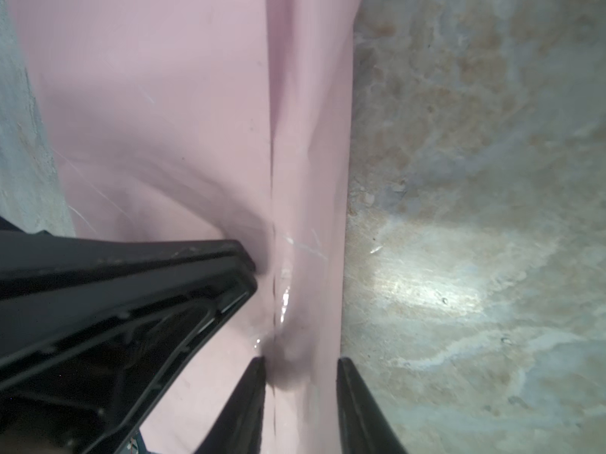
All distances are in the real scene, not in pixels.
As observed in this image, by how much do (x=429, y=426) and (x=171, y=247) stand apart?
0.635 feet

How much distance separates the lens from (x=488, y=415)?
0.149 meters

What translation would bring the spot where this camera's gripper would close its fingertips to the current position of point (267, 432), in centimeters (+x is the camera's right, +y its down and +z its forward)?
(-0.6, -0.4, -3.3)

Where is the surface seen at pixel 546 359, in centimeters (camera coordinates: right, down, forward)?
(12.0, 6.1, 12.7)

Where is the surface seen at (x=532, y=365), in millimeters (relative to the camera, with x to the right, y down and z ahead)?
(117, 66, 130)

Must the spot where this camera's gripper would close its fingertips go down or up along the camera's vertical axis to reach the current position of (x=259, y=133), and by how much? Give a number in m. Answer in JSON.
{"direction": "up", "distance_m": 0.074}

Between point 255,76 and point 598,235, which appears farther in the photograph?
point 598,235

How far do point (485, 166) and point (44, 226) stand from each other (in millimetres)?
487

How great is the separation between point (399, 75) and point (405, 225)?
0.224 feet

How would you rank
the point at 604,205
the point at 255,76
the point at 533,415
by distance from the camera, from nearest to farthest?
the point at 255,76
the point at 604,205
the point at 533,415

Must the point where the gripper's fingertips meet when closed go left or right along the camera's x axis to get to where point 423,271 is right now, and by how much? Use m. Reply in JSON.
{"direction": "right", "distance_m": 0.068}

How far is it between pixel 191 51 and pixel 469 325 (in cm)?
16.8

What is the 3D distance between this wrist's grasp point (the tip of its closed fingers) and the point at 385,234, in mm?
82

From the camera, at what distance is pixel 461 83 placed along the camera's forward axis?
10.9 cm

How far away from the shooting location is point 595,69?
0.092 metres

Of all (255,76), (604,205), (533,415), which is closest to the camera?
(255,76)

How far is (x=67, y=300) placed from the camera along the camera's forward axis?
0.196ft

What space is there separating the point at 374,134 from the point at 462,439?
7.20 inches

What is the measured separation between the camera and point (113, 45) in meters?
0.085

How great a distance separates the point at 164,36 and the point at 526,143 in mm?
137

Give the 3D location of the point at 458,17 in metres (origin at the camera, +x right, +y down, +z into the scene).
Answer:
(0.063, -0.079, 0.103)

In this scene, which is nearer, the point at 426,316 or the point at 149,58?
the point at 149,58

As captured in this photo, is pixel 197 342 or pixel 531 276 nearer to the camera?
pixel 197 342

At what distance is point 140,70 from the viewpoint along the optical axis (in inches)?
3.17

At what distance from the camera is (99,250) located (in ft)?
0.233

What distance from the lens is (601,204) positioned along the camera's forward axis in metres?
0.102

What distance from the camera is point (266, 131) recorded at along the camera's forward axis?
6.9 cm
